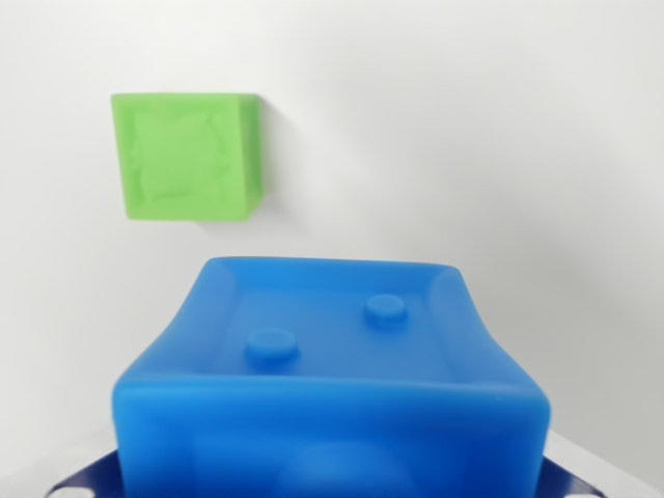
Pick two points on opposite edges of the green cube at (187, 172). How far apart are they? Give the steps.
True span: about 5.4 cm
Opposite edges: (185, 93), (189, 218)
Span in pixels = sqrt((189 - 185)^2 + (218 - 93)^2) = 125 px
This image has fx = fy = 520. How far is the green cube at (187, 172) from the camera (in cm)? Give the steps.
Depth = focal length * true span / span in pixels = 520 * 5.4 / 125 = 22.5 cm
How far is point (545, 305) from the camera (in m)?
0.302
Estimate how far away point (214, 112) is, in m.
0.224
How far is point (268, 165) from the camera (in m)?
0.279
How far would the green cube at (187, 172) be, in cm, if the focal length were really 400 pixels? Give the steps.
Depth = focal length * true span / span in pixels = 400 * 5.4 / 125 = 17.3 cm
